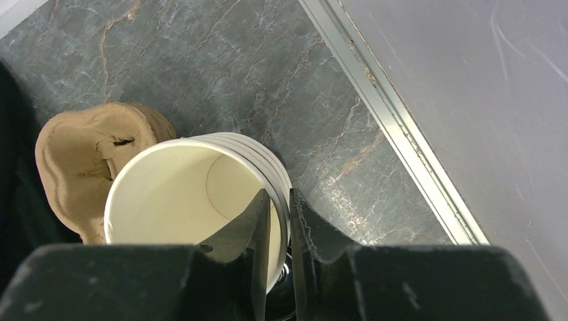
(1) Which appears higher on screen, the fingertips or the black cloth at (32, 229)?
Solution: the fingertips
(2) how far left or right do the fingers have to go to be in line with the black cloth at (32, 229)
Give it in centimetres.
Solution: 23.9 centimetres left
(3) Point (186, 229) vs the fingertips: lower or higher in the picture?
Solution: lower
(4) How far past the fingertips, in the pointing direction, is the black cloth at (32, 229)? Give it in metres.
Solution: 0.042 metres
